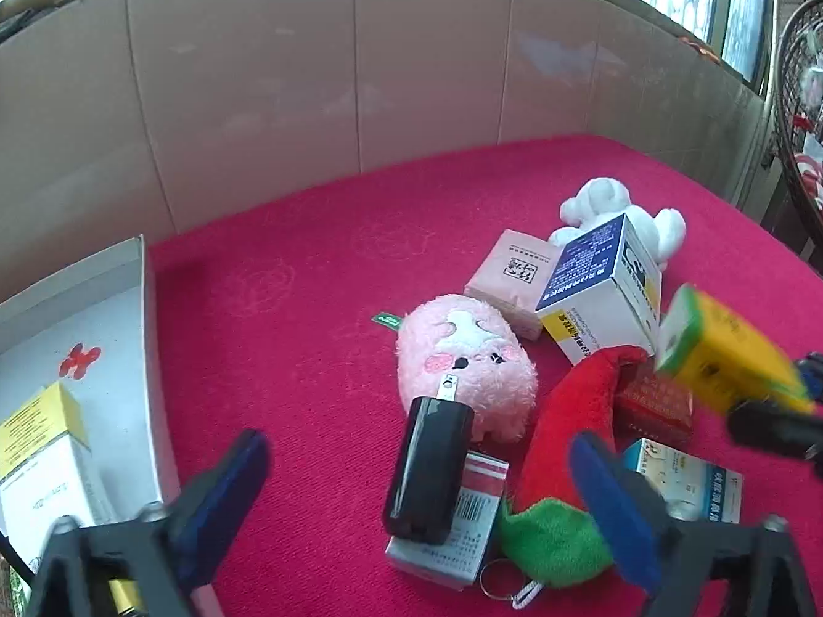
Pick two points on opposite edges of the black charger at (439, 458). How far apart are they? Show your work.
Physical span ≈ 2.0 cm
Edges: (400, 450), (464, 464)
Span in the image = √((464 − 400)² + (464 − 450)²) = 66 px
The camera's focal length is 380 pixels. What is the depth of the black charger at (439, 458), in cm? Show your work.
Distance from the camera = focal length × physical span ÷ span in the image = 380 × 2.0 ÷ 66 = 11.5 cm
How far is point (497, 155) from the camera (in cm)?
42.1
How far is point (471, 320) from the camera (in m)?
0.17
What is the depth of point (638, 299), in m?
0.17
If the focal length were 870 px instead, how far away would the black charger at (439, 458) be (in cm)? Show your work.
Distance from the camera = focal length × physical span ÷ span in the image = 870 × 2.0 ÷ 66 = 26.4 cm
